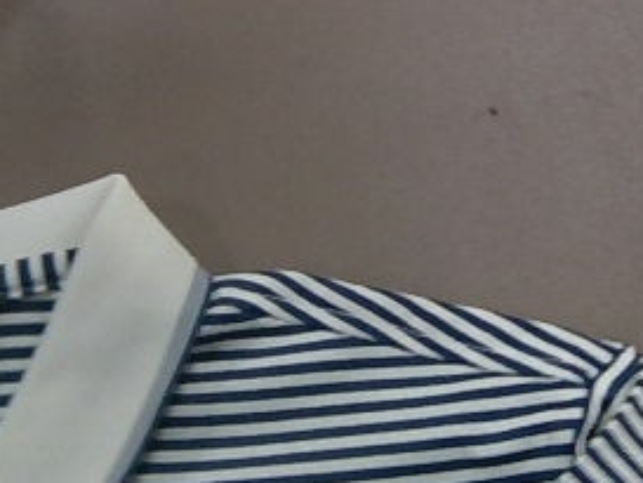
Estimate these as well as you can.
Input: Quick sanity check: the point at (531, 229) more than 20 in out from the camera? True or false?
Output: False
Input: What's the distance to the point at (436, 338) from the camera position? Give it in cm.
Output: 30.8
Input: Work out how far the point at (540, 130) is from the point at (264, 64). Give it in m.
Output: 0.089
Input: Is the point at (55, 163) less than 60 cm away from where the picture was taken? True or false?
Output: True
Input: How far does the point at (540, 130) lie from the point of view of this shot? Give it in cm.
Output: 33.0
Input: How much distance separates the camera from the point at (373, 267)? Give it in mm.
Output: 320
